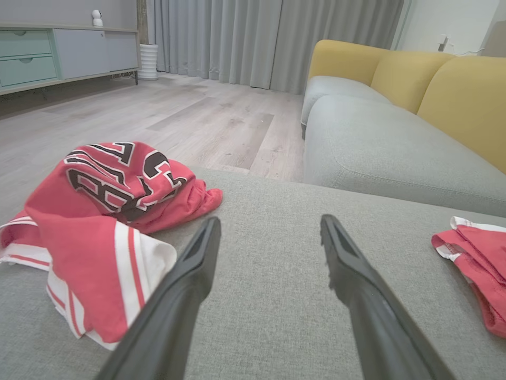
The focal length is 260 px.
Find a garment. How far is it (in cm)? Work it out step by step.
Position in the image: (117, 193)
Endpoints: (49, 296), (156, 150)
Size in the image = sqrt((156 - 49)^2 + (296 - 150)^2) = 181 px
True size ≈ 15.8 cm
Distance = focal length * true size / size in the image = 260 * 15.8 / 181 = 22.7 cm
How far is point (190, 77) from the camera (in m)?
3.476
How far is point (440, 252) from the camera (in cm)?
30.1
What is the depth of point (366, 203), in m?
0.409
